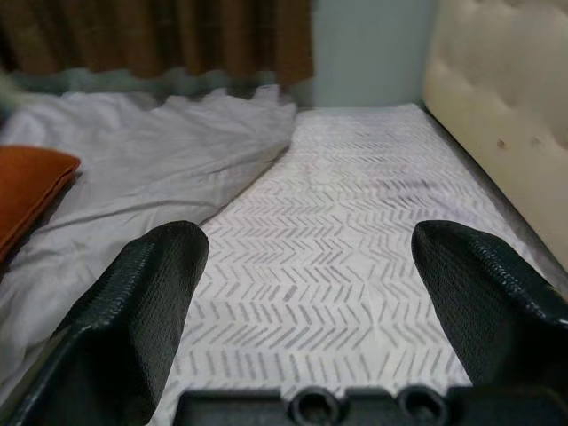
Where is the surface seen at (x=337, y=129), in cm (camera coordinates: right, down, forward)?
(13.8, -21.9, 96.3)

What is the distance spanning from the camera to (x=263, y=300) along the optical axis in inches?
18.98

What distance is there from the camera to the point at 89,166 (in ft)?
2.587

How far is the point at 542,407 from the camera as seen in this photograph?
0.047 meters

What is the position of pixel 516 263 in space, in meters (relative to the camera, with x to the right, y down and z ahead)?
(0.045, 0.010, 0.071)

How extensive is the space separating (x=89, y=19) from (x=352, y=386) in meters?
1.137

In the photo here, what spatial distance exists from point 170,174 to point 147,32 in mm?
439

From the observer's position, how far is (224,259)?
21.70 inches

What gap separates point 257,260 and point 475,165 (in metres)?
0.535

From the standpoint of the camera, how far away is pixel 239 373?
0.403 meters

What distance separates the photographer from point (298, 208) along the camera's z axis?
2.194ft

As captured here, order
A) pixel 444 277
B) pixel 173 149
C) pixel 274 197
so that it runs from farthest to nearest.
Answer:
pixel 173 149 → pixel 274 197 → pixel 444 277

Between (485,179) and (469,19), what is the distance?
0.352 m

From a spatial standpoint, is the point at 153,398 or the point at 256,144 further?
the point at 256,144

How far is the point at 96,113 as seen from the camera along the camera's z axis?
3.360ft

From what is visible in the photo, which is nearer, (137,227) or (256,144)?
(137,227)

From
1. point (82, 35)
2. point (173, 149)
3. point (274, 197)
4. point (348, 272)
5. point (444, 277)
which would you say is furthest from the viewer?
point (82, 35)

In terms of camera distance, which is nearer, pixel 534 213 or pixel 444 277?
pixel 444 277

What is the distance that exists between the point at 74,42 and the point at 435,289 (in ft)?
4.183

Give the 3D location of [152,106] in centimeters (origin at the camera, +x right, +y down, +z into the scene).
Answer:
(-39.4, -30.4, 104.5)

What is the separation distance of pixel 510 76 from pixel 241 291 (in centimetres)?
57.2

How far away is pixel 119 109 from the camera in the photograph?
103.8 centimetres

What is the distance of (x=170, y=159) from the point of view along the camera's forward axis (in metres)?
0.803
